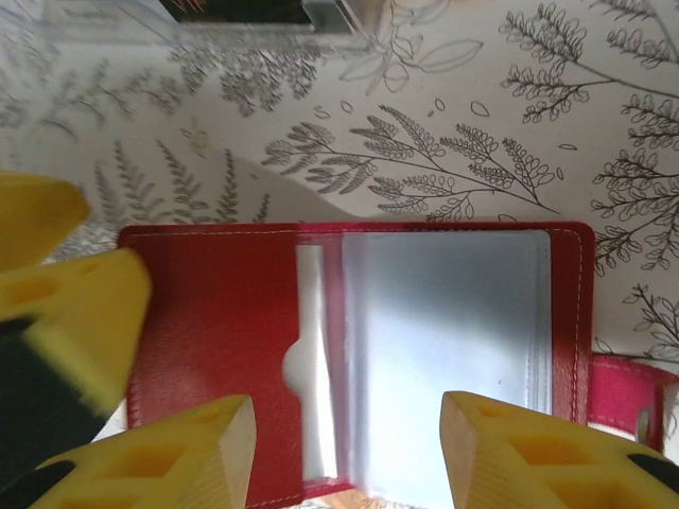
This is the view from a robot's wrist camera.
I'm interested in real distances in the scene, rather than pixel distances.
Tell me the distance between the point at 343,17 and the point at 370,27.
0.011 meters
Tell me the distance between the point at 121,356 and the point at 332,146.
0.100 meters
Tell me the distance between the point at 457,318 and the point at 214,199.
0.116 meters
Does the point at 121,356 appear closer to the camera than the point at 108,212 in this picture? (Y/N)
Y
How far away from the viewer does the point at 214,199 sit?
0.185 meters
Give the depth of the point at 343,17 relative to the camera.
0.142 meters
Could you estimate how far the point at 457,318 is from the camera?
0.137 meters
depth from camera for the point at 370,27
0.146 meters
